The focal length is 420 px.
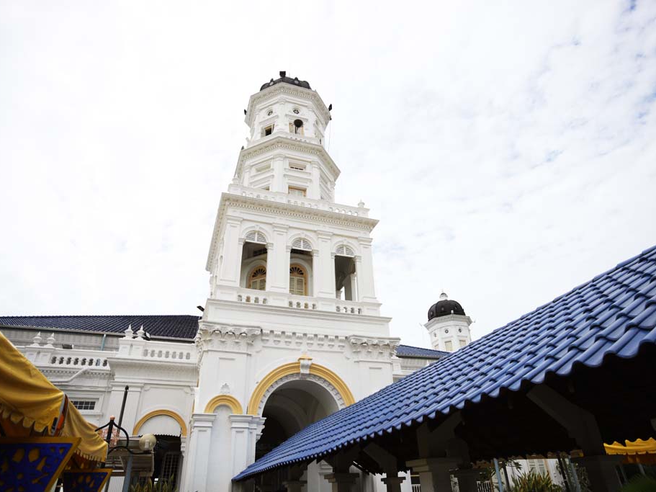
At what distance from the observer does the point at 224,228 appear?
18.6m

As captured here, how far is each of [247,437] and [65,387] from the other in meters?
8.43

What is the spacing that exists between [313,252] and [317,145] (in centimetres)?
663

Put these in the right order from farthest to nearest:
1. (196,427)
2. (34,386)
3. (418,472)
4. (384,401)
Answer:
(196,427) > (384,401) > (418,472) > (34,386)

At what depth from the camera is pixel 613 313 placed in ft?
13.0

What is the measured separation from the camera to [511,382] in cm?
369

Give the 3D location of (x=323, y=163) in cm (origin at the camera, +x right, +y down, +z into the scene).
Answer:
(-23, -450, 2276)

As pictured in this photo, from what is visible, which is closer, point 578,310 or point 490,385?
point 490,385

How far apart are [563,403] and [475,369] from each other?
124 centimetres

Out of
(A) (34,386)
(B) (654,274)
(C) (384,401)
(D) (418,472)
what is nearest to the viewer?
(A) (34,386)

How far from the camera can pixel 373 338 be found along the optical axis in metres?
16.8

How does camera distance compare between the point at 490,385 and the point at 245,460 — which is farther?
the point at 245,460

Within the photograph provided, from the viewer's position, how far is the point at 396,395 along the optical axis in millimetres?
8191

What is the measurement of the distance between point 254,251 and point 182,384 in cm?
667

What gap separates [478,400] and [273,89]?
23.3m

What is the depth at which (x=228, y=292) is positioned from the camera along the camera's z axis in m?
16.4

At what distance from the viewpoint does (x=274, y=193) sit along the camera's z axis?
19.2 meters

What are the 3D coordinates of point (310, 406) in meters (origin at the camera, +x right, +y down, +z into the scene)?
(-0.75, 6.98, 18.27)

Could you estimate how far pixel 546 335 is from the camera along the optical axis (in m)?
4.88

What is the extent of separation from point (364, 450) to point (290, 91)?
21.0 m

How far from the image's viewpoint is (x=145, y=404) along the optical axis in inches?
666

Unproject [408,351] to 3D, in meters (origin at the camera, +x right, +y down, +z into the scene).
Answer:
(5.89, 7.66, 30.53)

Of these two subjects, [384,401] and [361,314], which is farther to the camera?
[361,314]
